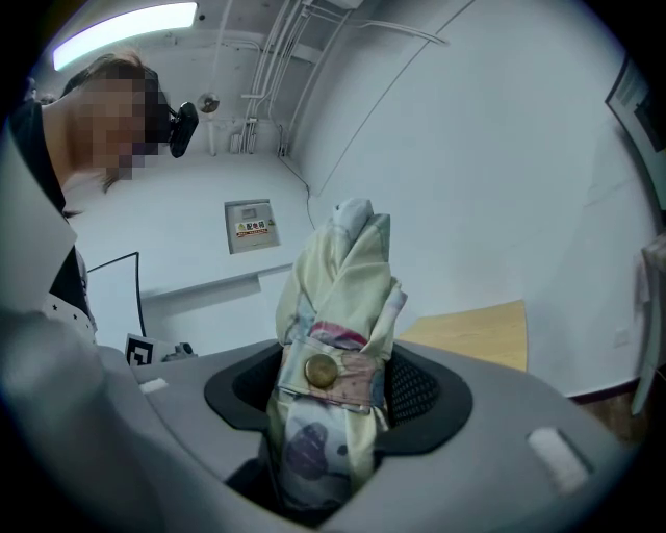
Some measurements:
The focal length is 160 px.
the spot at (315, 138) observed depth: 1.4 meters
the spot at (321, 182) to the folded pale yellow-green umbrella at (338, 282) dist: 1.7 meters
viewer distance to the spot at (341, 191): 1.3 meters
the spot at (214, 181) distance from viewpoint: 1.3 meters
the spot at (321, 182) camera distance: 1.5 meters
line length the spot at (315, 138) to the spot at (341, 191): 0.7 meters
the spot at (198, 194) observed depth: 1.2 meters
